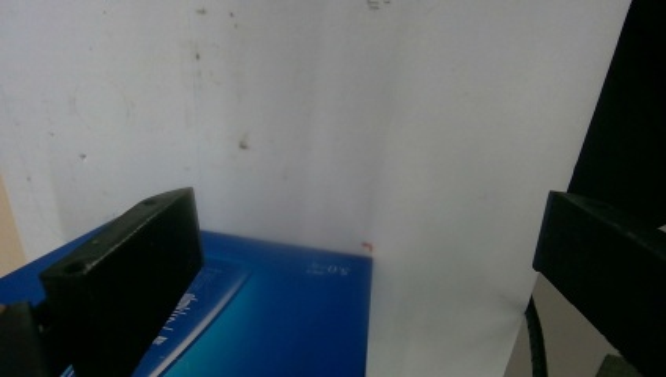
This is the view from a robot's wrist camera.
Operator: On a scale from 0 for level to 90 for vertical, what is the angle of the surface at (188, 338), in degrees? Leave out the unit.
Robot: 89
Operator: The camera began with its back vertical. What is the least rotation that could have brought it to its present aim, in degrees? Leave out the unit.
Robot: 68
